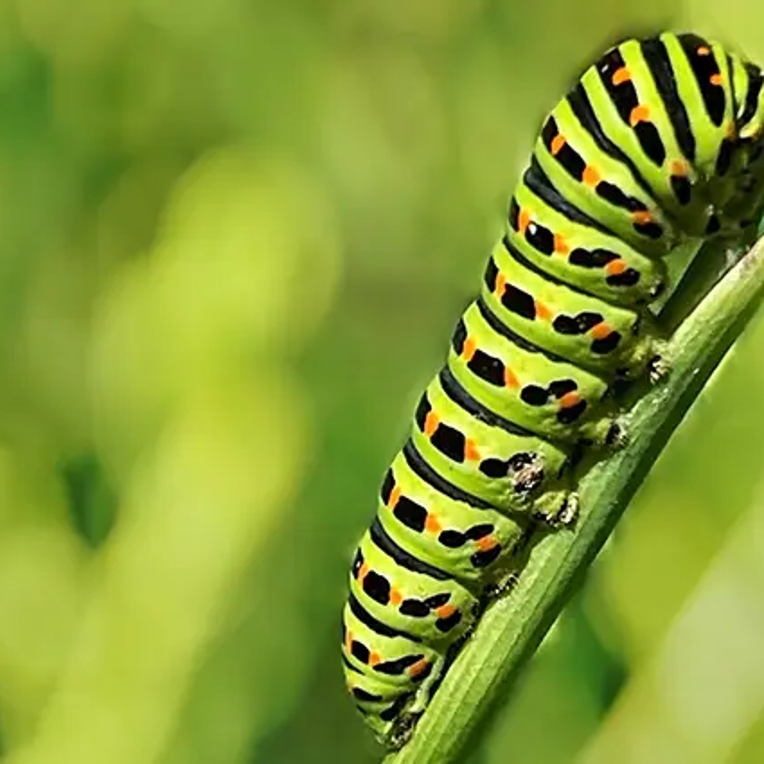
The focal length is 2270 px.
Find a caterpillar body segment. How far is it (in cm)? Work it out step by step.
Position in the image: (552, 346)
Opposite edges: (358, 707), (714, 44)
Size in the image = sqrt((714 - 358)^2 + (707 - 44)^2) = 753 px
Actual size ≈ 3.6 cm
Depth = focal length * actual size / size in the image = 2270 * 3.6 / 753 = 10.9 cm
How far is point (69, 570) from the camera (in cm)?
14.3
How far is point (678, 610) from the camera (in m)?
0.142
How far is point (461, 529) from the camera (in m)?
0.111
